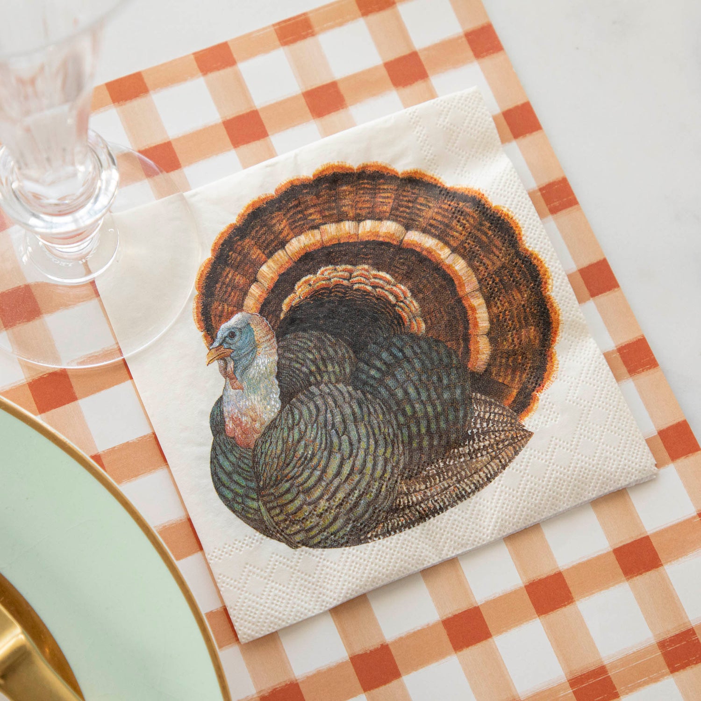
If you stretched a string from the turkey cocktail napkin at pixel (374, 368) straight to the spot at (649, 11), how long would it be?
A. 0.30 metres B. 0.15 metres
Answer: B. 0.15 metres
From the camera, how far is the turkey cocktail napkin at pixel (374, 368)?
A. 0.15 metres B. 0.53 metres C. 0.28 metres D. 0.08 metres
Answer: C. 0.28 metres
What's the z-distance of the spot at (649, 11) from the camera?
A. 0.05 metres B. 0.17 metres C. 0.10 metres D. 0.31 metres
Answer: D. 0.31 metres
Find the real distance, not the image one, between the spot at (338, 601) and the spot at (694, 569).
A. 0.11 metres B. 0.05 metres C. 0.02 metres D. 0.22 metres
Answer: A. 0.11 metres
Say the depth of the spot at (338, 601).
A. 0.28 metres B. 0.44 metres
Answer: A. 0.28 metres
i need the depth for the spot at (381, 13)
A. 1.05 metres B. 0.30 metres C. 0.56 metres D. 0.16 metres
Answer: B. 0.30 metres
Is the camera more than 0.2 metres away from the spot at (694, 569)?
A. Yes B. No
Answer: A. Yes
